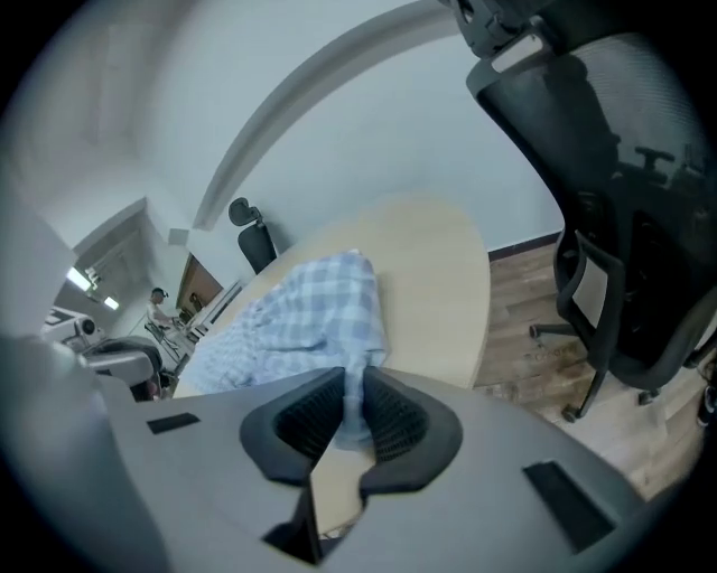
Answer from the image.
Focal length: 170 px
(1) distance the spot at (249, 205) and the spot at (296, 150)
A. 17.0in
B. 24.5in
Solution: B
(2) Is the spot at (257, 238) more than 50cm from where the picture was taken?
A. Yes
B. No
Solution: A
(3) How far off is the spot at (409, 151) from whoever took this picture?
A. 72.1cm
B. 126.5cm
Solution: A
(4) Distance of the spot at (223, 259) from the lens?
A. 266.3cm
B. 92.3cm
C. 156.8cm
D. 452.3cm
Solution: C
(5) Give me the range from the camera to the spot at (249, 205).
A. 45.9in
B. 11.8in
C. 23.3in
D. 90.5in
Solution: A
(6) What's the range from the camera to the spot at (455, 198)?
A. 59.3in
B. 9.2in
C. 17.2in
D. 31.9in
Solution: D
